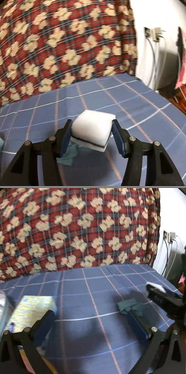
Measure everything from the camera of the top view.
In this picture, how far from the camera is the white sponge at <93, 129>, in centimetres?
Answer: Its depth is about 10.0 centimetres.
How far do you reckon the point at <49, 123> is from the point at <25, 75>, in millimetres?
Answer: It's about 264 millimetres.
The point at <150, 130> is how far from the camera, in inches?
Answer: The point at <150, 130> sits about 5.8 inches away.
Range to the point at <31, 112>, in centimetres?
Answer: Its depth is about 24.5 centimetres.
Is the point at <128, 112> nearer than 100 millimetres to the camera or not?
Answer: no
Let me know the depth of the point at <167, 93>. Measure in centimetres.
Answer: The depth is 59.2 centimetres.
